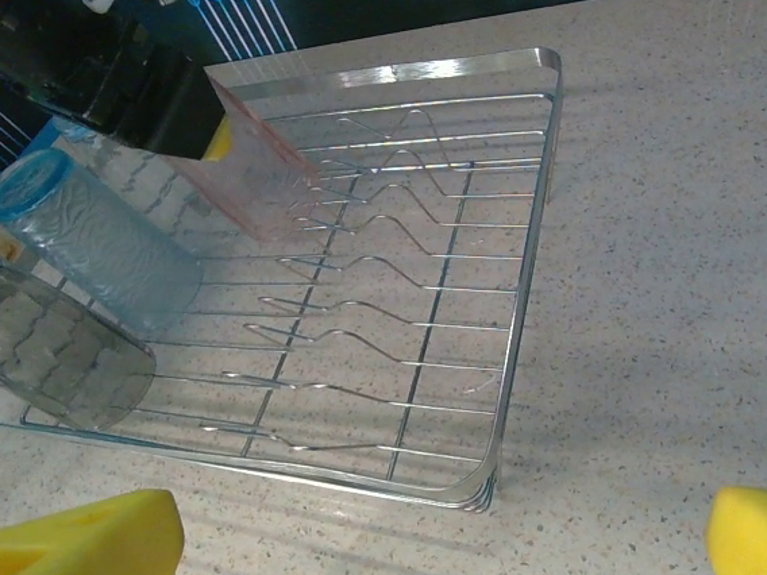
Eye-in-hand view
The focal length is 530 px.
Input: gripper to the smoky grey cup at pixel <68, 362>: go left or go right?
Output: The smoky grey cup at pixel <68, 362>? left.
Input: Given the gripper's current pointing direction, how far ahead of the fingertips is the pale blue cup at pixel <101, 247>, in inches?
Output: That'd be 11.8 inches.
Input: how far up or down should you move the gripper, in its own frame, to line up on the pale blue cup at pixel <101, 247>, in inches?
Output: The up/down move of the end effector in its own frame that lines it up with the pale blue cup at pixel <101, 247> is 2.0 inches down.
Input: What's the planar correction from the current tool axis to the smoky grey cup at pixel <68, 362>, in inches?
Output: The gripper should go 10.0 inches left and 4.5 inches down.
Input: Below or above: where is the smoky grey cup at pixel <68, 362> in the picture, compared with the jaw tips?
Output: In the picture, the smoky grey cup at pixel <68, 362> is above the jaw tips.
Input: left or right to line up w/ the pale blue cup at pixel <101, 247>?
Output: Left, judging by the image.
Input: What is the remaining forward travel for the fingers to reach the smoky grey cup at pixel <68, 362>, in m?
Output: 0.241 meters from the fingertips.
